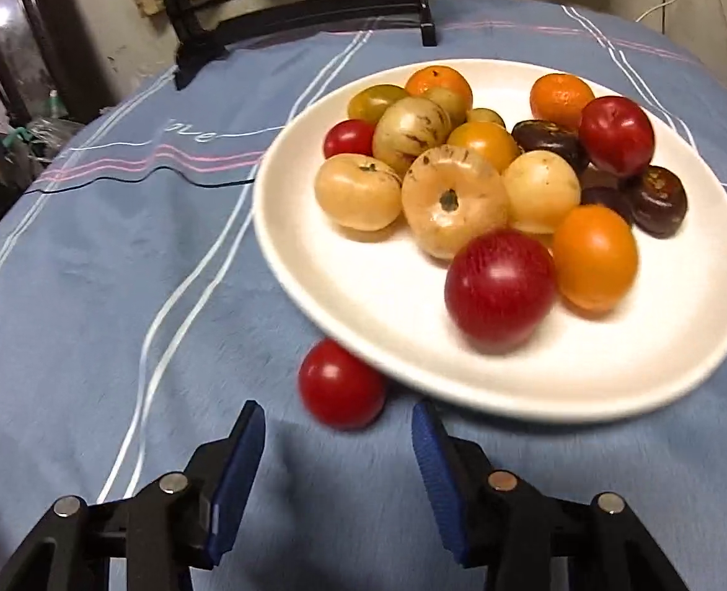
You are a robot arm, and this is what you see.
The loose red fruit seen at (341, 386) or pixel (471, 72): which one is nearer the camera?
the loose red fruit seen at (341, 386)
In this picture, how far from the camera is the white plate seen at (654, 366)?
103 mm
Please identify which of pixel (608, 69) and pixel (396, 133) is nearest the camera.
pixel (396, 133)
I need to know if pixel (88, 494) is closer than 94 mm to the camera.
no
Report the depth value at pixel (17, 404).
156 mm
What's the depth of pixel (260, 212) in this frame?
155 mm
What's the distance to pixel (309, 112) from the camera position?
211 mm
